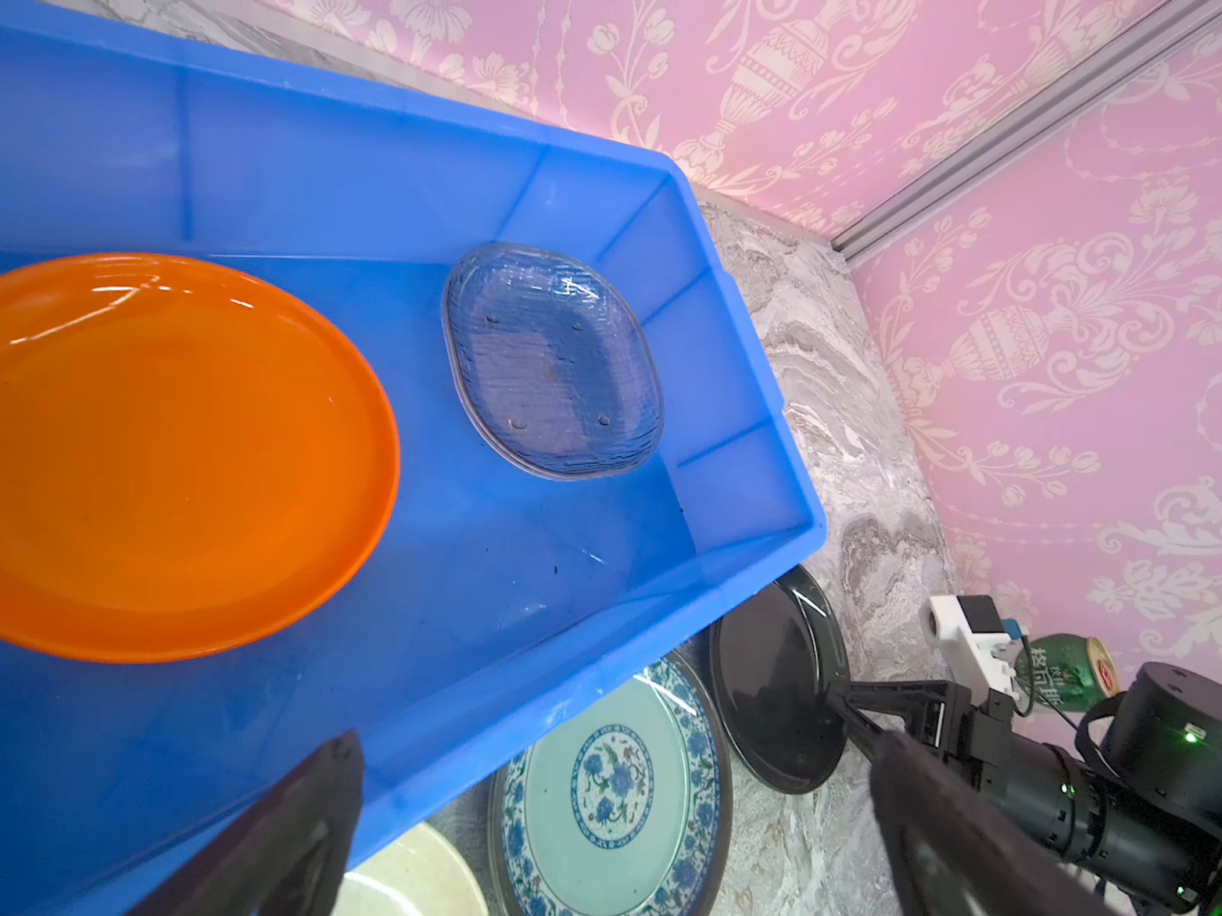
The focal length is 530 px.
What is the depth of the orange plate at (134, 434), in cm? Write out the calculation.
Real size ≈ 14.0 cm
Edge pixels: (135, 255), (135, 661)
Apparent size = 661 - 255 = 406 px
Depth = focal length * real size / apparent size = 530 * 14.0 / 406 = 18.3 cm
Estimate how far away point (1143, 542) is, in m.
0.54
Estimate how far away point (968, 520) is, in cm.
66.4
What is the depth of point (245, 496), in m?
0.21
